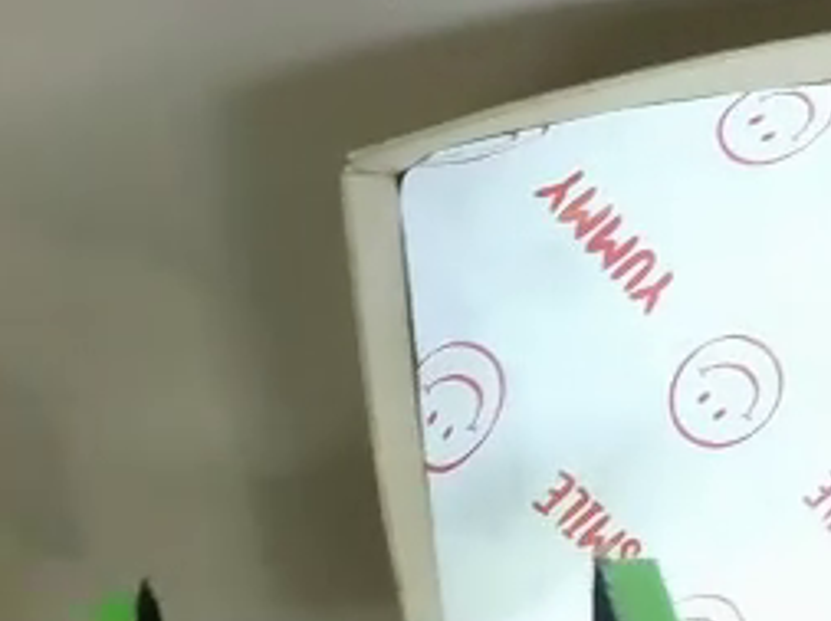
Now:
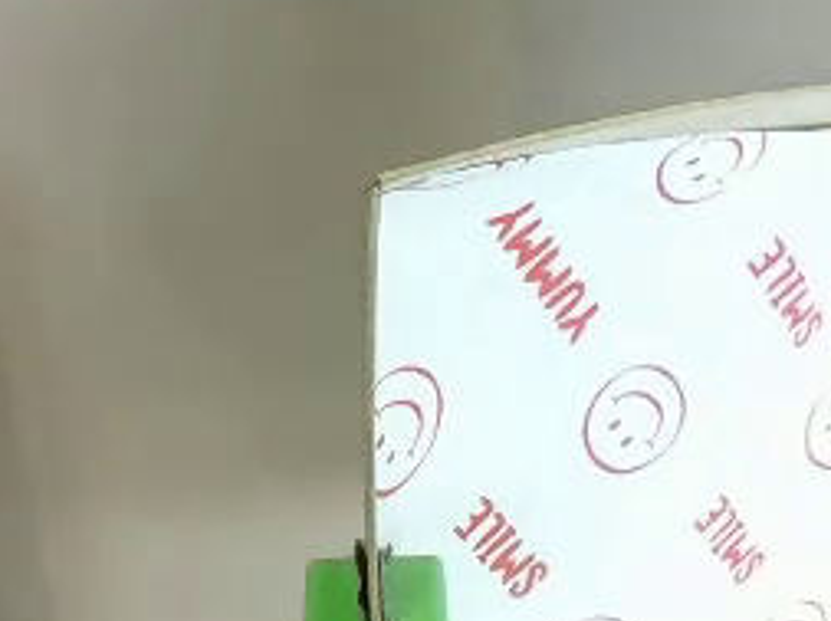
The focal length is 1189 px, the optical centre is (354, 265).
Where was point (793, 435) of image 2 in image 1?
moved
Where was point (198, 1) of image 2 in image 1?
out of view
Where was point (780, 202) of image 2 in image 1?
moved
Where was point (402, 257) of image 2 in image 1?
moved
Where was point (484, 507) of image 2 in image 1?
moved
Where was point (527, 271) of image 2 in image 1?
moved
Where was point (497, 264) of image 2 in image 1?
moved
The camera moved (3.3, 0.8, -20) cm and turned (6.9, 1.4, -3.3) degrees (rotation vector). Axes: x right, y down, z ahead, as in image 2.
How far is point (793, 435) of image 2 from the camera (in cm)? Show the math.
Match in image 1: it moved, so can't triangulate
Estimated depth: about 17.0 cm
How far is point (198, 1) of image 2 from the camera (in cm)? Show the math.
Match in image 1: out of view, so can't triangulate
Estimated depth: about 34.4 cm
